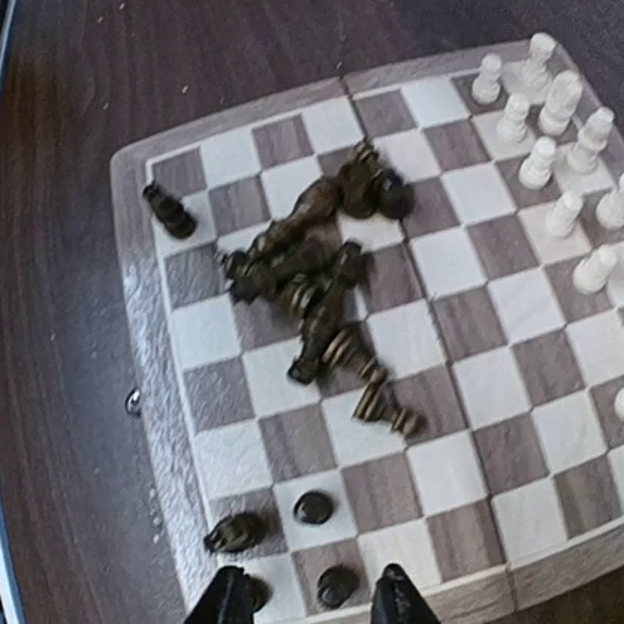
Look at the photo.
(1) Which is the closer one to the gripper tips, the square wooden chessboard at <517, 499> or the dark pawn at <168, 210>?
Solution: the square wooden chessboard
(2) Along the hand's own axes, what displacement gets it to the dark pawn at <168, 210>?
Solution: left by 65 mm, up by 40 mm and forward by 165 mm
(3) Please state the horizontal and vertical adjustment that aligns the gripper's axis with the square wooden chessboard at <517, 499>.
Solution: right by 89 mm and down by 63 mm
